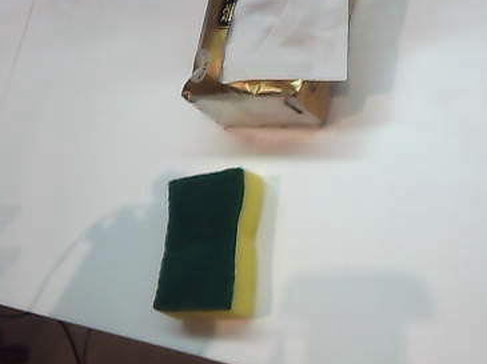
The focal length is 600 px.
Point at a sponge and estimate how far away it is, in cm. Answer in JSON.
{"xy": [206, 280], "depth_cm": 41.6}
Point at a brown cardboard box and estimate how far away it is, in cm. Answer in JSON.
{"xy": [256, 103], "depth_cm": 41.9}
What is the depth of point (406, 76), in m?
0.40
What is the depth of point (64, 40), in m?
0.67
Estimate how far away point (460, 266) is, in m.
0.35
